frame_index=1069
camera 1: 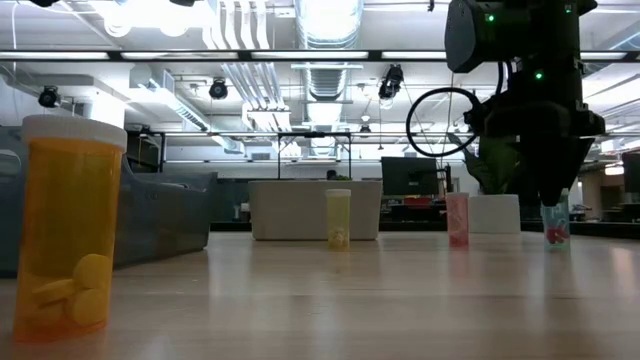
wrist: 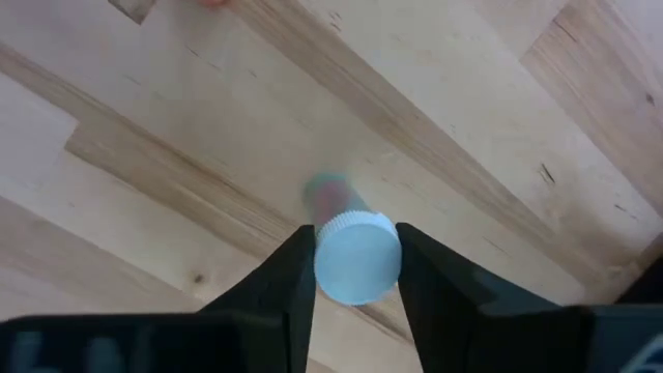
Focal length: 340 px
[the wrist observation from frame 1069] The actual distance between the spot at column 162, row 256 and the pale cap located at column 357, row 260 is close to 9.8 centimetres.
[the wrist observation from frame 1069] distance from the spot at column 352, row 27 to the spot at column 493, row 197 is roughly 9.6 centimetres
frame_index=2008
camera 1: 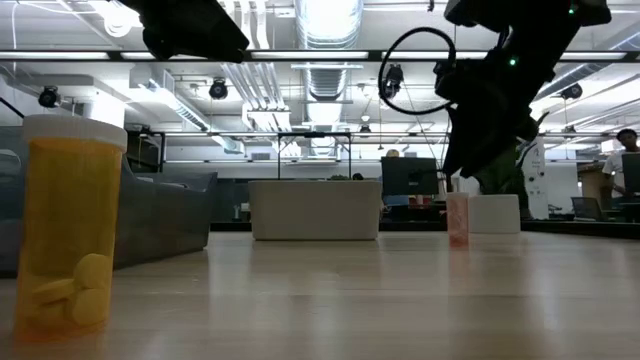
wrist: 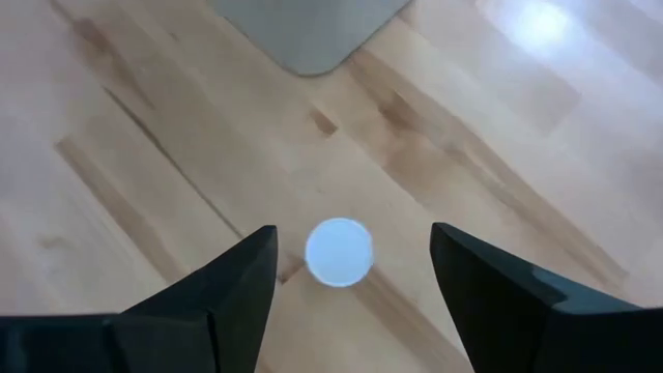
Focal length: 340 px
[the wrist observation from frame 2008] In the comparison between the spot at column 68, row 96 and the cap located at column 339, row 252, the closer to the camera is the cap located at column 339, row 252.
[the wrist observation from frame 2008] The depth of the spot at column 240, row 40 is 22.8 centimetres.
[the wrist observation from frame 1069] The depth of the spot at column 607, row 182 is 15.7 centimetres.
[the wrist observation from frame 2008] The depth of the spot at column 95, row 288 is 18.5 centimetres.
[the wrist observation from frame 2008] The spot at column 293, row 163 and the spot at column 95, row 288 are 13.0 centimetres apart.
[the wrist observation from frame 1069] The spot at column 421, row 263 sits 8.2 centimetres from the camera.
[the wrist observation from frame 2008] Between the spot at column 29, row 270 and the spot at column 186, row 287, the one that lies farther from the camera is the spot at column 29, row 270.
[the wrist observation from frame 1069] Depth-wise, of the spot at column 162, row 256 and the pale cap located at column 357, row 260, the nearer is the pale cap located at column 357, row 260.
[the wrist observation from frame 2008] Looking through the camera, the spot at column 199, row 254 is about 19.0 centimetres away.
